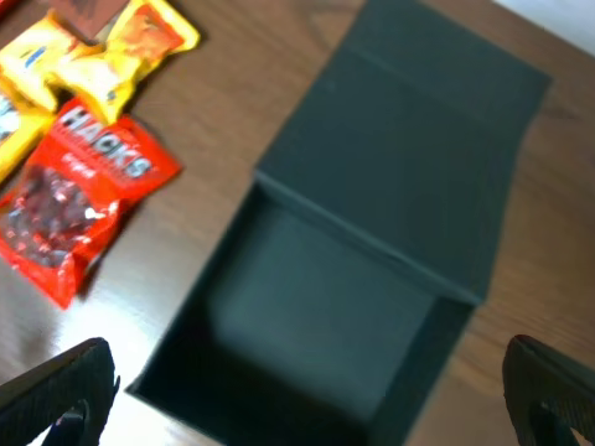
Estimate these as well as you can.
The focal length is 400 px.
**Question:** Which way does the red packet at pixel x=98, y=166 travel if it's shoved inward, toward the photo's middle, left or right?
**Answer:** Right

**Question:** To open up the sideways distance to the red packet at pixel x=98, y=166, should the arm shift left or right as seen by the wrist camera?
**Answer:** Right

